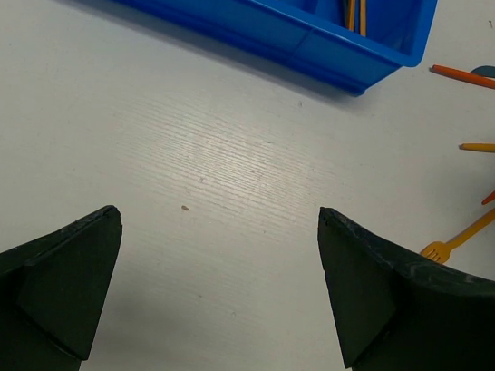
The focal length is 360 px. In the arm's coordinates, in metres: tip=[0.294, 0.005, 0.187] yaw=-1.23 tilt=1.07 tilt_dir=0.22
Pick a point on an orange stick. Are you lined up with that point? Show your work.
Orange stick: pixel (460, 75)
Going straight down, the gripper lands at: (186, 225)
Gap right in the image ≈ 0.292 m
Gap up in the image ≈ 0.163 m
Image right, in the arm's axes = (cos(yaw), sin(yaw)) = (cos(-1.23), sin(-1.23)) = (0.334, -0.942)
Image up, in the arm's axes = (-sin(yaw), cos(yaw)) = (0.942, 0.334)
Move = gap right × image right + gap up × image up = 0.292 × (0.334, -0.942) + 0.163 × (0.942, 0.334) = (0.251, -0.221) m
Goal = tip + move = (0.294, 0.005) + (0.251, -0.221) = (0.545, -0.216) m
Distance to move = √(0.251² + (-0.221)²) = 0.334 m
Lined up (within 0.02 m)? 0.334 ≥ 0.02, so no
